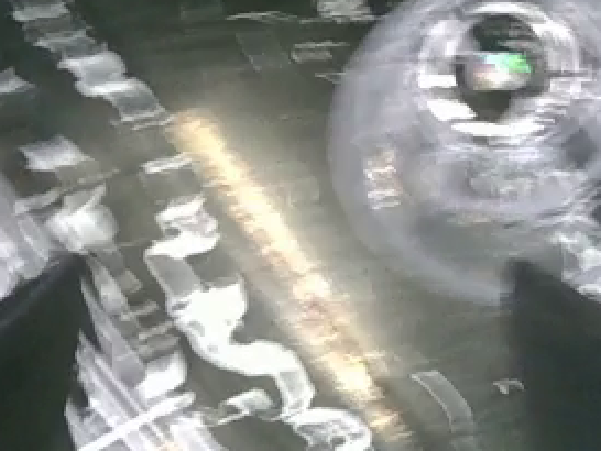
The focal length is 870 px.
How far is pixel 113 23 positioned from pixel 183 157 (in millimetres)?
56

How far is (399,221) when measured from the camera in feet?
1.039

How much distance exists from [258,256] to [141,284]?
0.051 m

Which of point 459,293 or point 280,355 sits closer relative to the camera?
point 459,293

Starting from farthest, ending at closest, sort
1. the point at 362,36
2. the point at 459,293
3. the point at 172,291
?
the point at 172,291 → the point at 459,293 → the point at 362,36

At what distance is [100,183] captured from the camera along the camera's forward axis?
1.106 feet

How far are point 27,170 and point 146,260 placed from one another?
5.9 cm

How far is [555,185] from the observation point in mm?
302

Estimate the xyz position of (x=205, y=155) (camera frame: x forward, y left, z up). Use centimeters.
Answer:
(32.4, 3.6, 2.7)

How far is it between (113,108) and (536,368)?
22.9cm

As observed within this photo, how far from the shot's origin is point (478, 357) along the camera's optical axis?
334mm

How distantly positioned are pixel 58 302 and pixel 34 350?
0.013 m

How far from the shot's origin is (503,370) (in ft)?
1.097

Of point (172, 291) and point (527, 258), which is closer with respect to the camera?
point (527, 258)

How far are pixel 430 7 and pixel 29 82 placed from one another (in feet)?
0.504

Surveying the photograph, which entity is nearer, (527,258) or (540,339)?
(540,339)

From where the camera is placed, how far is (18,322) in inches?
4.47

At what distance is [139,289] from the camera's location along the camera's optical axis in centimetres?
35.1

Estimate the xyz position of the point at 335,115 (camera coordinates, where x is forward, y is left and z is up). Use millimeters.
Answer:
(309, -13, 40)

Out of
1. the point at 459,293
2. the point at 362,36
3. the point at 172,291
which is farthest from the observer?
the point at 172,291

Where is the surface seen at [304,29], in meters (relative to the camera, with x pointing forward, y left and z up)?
(0.300, -0.002, 0.069)

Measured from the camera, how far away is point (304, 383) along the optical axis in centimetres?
35.3

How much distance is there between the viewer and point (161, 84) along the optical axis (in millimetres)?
317
